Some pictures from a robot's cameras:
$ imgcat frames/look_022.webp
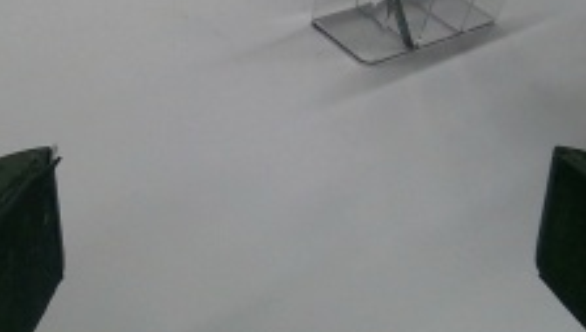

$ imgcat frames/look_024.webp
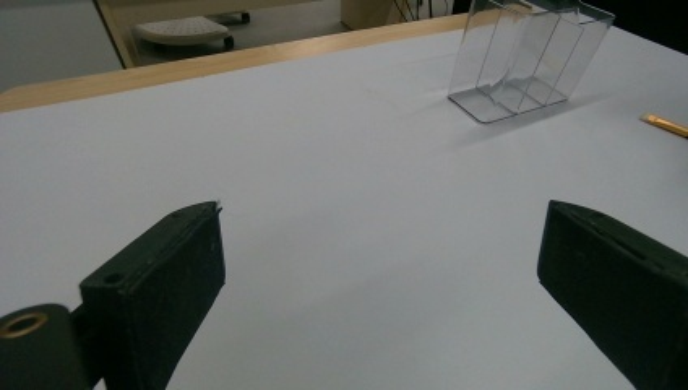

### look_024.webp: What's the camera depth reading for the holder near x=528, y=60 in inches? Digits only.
11.8

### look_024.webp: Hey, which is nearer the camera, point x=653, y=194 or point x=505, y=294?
point x=505, y=294

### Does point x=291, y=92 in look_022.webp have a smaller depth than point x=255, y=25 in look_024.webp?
Yes

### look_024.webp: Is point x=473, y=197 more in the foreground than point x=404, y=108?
Yes

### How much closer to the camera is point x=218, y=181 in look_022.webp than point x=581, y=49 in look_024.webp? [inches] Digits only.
2.4

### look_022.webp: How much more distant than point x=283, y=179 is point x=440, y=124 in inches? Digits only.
1.8

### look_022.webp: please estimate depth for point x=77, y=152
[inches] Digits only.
10.4

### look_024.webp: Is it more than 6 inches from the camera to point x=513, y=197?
Yes

